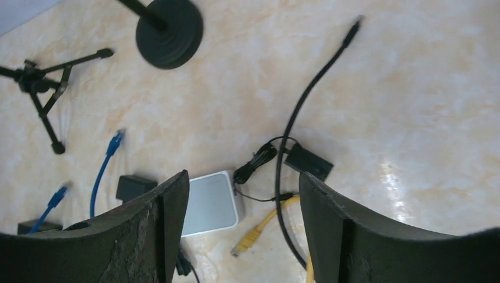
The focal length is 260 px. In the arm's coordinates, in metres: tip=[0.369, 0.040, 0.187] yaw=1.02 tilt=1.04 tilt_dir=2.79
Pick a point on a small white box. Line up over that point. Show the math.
Small white box: at (216, 211)
Spot straight below the gripper: (291, 177)
Gap right in the picture ≈ -0.091 m
Gap up in the picture ≈ -0.042 m
Picture right, in the arm's axes = (cos(yaw), sin(yaw)) = (cos(1.02), sin(1.02)) = (0.523, 0.852)
Picture up, in the arm's axes = (-sin(yaw), cos(yaw)) = (-0.852, 0.523)
Move = gap right × picture right + gap up × picture up = -0.091 × (0.523, 0.852) + (-0.042) × (-0.852, 0.523) = (-0.012, -0.099) m
Goal = tip + move = (0.369, 0.040) + (-0.012, -0.099) = (0.357, -0.059) m
Length of the move = √((-0.012)² + (-0.099)²) = 0.100 m
Lined up already (within 0.02 m)? 0.100 ≥ 0.02, so no
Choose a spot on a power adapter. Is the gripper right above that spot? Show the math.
Power adapter: at (302, 160)
Spot straight below the gripper: (291, 177)
Gap right in the picture ≈ 0.018 m
Gap up in the picture ≈ 0.018 m
Picture right, in the arm's axes = (cos(yaw), sin(yaw)) = (cos(1.02), sin(1.02)) = (0.523, 0.852)
Picture up, in the arm's axes = (-sin(yaw), cos(yaw)) = (-0.852, 0.523)
Move = gap right × picture right + gap up × picture up = 0.018 × (0.523, 0.852) + 0.018 × (-0.852, 0.523) = (-0.006, 0.025) m
Goal = tip + move = (0.369, 0.040) + (-0.006, 0.025) = (0.363, 0.065) m
Length of the move = √((-0.006)² + 0.025²) = 0.026 m
Lined up (within 0.02 m)? 0.026 ≥ 0.02, so no
